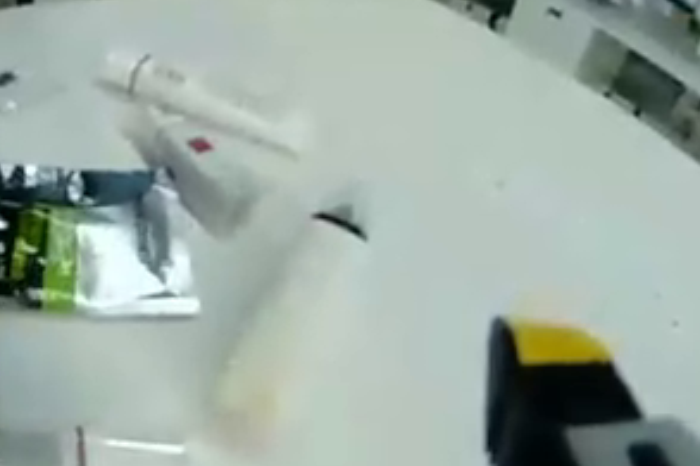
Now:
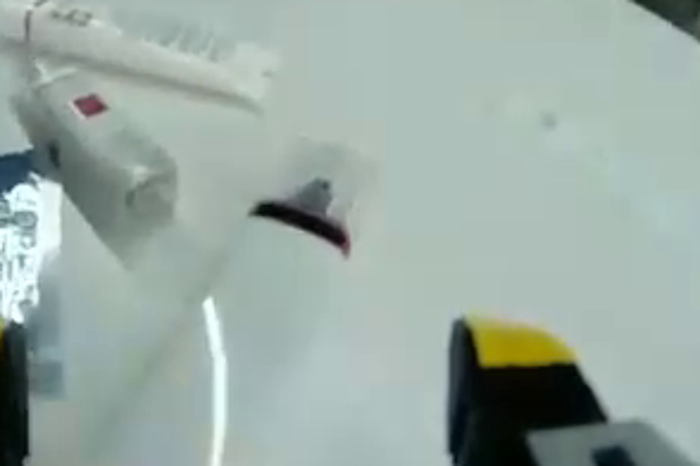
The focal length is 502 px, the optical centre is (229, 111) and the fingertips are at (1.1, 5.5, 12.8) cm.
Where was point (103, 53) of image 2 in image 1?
[195, 108]
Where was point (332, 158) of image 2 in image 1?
[353, 192]
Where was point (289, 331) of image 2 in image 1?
[341, 294]
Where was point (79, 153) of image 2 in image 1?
[198, 178]
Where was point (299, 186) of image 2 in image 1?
[334, 206]
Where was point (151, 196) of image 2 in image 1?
[244, 208]
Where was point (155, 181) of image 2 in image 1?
[249, 200]
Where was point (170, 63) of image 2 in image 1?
[243, 121]
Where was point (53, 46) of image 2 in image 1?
[157, 97]
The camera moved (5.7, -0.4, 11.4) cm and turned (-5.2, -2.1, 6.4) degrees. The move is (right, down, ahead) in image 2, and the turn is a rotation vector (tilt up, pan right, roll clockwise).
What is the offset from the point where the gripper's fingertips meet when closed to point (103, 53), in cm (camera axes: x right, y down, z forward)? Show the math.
Match in image 1: (195, 108)
Lens distortion: small
Corrected for the turn = (195, 108) rotated by (5.2, 2.1, -6.4) degrees = (211, 65)
Shift in x = 211 - 103 = 108 px
Pixels from centre = 211 - 229 = -18 px
Depth = (focal length · move right - pixels from centre · move ahead) / shift = (502 · 5.7 - (-18) · 11.4) / 108 = (2861.4 - (-205.2)) / 108 = 3066.6 / 108 = 28.4 cm
Right of the camera ≈ -7.3 cm
Down from the camera ≈ -3.4 cm
Offset = (right, down, depth) - fingertips = (-7.3, -3.4, 28.4) - (1.1, 5.5, 12.8) = (-8.4, -8.9, 15.6) cm
Between the fingers? no
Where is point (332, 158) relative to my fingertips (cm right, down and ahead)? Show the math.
Match in image 1: (353, 192)
Lens distortion: too large to triangulate
Depth ≈ 24.2 cm
Right of the camera = (x - centre x) · depth / focal length = (332 - 229) · 24.2 / 502 = 5.0 cm
Down from the camera = (y - centre y) · depth / focal length = (158 - 111) · 24.2 / 502 = 2.3 cm
Offset = (right, down, depth) - fingertips = (5.0, 2.3, 24.2) - (1.1, 5.5, 12.8) = (3.9, -3.2, 11.4) cm
Between the fingers? no
